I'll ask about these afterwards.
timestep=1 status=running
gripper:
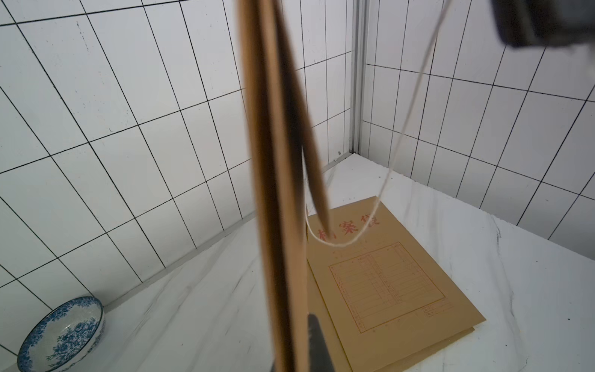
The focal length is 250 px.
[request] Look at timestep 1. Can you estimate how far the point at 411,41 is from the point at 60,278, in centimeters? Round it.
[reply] 87
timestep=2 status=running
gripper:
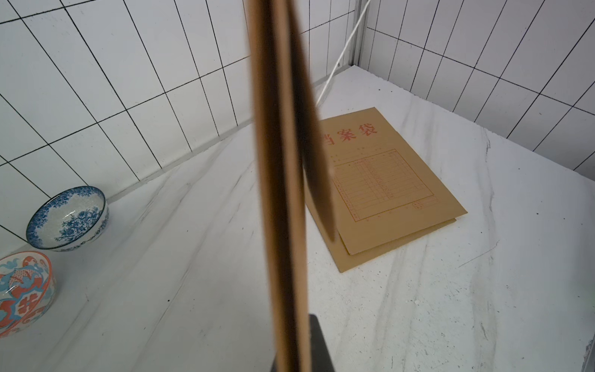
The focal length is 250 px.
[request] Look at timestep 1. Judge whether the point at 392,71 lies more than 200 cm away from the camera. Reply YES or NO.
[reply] NO
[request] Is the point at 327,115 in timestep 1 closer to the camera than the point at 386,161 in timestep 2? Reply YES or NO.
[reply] NO
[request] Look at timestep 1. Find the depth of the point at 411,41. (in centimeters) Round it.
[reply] 61
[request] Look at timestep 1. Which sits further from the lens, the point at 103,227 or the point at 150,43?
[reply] point at 103,227
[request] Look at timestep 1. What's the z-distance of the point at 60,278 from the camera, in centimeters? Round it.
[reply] 45
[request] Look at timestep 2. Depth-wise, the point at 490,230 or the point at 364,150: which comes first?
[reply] point at 490,230
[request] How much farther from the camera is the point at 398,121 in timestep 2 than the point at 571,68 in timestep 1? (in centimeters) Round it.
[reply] 20
